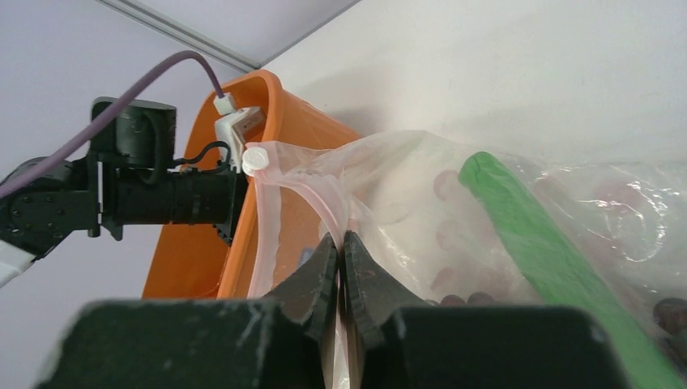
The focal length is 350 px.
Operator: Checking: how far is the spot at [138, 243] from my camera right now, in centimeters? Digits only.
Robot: 76.4
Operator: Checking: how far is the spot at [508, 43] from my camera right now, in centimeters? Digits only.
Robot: 33.6
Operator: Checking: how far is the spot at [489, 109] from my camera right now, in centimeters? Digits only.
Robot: 33.5
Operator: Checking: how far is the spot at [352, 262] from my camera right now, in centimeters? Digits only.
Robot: 10.6
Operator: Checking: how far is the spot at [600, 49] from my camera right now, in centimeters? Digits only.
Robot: 26.7
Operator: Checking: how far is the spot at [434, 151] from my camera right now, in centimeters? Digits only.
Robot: 37.0
